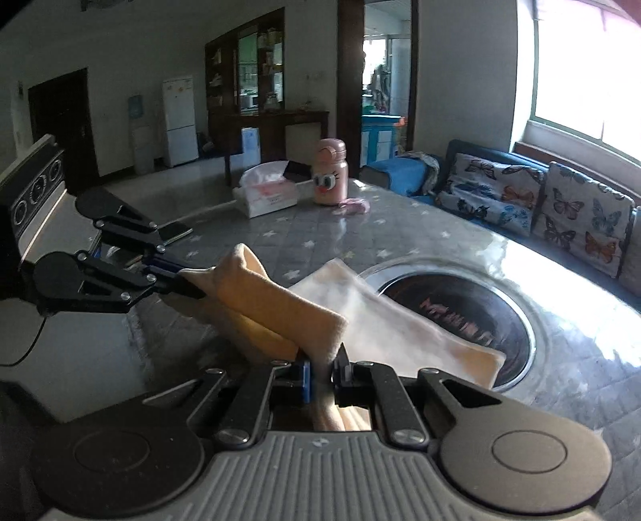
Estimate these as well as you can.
Give the pixel coordinates of a cream garment. 281,309
what depth is the round inset plate at 473,317 at 36.8 centimeters
Can you tell how far the point at 99,221 is from the camera? 20.2 centimeters
Of the grey quilted table at 421,237 and the point at 395,68, is the latter farther from the camera? (yes/no) yes
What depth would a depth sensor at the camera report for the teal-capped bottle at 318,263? not in frame
What distance separates the point at 551,295 from the camera? 40.3 centimeters
